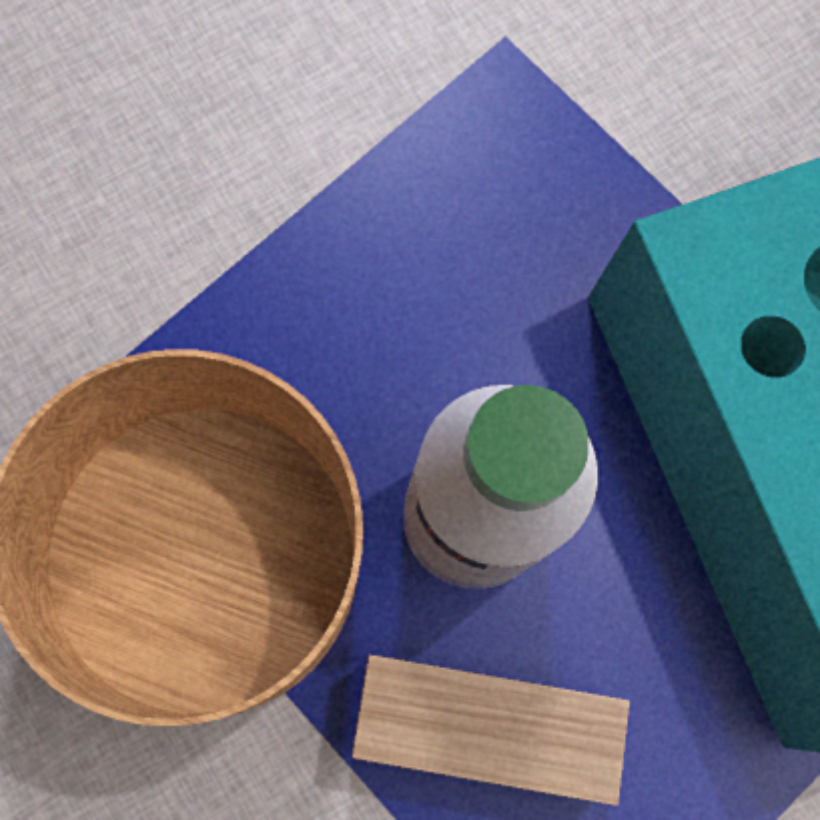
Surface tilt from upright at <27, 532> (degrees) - 1 deg
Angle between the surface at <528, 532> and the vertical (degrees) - 27 deg
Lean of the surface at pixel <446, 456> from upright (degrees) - 27 deg
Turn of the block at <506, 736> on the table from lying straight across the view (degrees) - 9 deg
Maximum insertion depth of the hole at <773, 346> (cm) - 3.3cm
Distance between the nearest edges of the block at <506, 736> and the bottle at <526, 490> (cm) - 2.9cm
